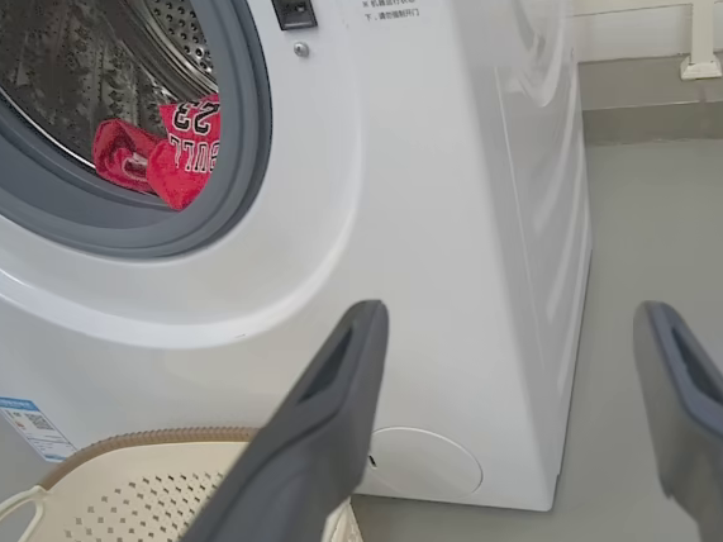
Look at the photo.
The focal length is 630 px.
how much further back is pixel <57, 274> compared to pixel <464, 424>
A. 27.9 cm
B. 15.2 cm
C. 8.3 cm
C. 8.3 cm
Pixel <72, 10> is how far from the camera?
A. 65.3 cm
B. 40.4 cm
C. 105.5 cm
A. 65.3 cm
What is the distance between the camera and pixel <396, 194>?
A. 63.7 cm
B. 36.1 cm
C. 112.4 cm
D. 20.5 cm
B. 36.1 cm
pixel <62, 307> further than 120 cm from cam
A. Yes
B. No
B. No
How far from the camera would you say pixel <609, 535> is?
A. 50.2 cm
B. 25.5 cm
A. 50.2 cm
